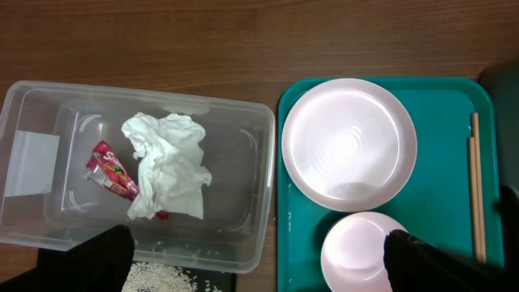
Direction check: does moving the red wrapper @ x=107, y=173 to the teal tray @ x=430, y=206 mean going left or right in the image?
right

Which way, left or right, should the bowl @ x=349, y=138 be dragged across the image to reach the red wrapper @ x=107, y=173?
left

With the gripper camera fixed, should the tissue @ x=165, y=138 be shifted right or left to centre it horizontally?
right

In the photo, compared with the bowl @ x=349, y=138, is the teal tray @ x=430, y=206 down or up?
down

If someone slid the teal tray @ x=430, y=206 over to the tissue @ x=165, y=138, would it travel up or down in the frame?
up

